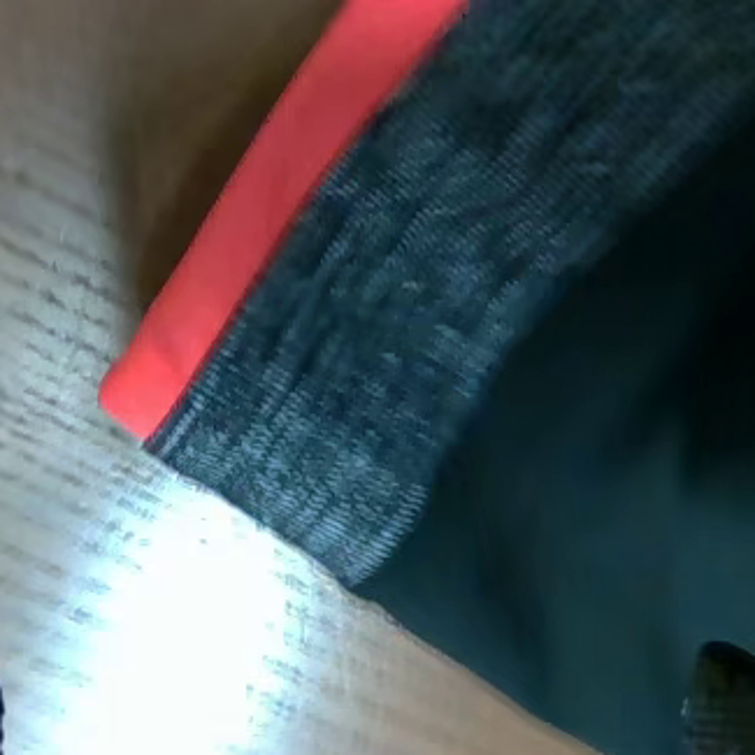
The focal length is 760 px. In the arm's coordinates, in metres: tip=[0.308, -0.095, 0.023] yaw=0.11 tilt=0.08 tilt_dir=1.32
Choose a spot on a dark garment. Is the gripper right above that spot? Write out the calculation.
Dark garment: at (628, 391)
Going straight down, the gripper lands at: (316, 540)
Error right in the image ≈ 0.048 m
Error up in the image ≈ 0.028 m
Image right, in the arm's axes = (cos(yaw), sin(yaw)) = (cos(0.11), sin(0.11)) = (0.994, 0.110)
Image up, in the arm's axes = (-sin(yaw), cos(yaw)) = (-0.110, 0.994)
Move = error right * image right + error up * image up = 0.048 * (0.994, 0.110) + 0.028 * (-0.110, 0.994) = (0.045, 0.033) m
Target = tip + move = (0.308, -0.095) + (0.045, 0.033) = (0.353, -0.062) m
Distance to move = sqrt(0.045^2 + 0.033^2) = 0.056 m
Lined up (within 0.02 m)? 0.056 >= 0.02, so no
